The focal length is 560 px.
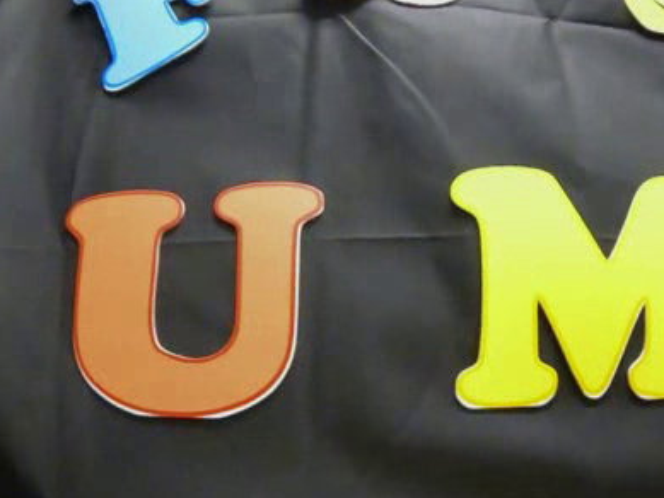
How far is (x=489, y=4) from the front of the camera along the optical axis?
688 mm

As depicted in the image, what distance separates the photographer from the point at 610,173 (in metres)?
0.59

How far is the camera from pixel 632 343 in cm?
53.3

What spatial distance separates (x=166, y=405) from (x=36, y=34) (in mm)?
657

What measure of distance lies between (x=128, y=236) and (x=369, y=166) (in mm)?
296

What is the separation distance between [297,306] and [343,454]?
0.617ft

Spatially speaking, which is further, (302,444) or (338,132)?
(338,132)

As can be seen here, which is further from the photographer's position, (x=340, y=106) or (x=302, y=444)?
(x=340, y=106)

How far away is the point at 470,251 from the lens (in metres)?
0.58

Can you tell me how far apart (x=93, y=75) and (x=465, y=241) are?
0.57 meters

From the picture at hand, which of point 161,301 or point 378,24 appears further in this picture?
point 378,24

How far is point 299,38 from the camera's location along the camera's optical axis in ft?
2.28

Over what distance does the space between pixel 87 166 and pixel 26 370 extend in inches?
11.71

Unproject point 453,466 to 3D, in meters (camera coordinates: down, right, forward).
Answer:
(0.257, 0.125, 0.516)

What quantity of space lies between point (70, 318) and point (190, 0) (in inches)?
20.68

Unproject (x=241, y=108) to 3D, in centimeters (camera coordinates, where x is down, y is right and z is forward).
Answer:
(-20.6, -11.6, 67.0)

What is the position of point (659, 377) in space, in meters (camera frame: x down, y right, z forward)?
(0.151, 0.367, 0.515)

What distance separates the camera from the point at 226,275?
60.3 cm

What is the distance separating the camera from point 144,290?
1.971 ft

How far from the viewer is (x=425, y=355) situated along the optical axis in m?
0.56

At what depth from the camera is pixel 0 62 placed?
667 millimetres
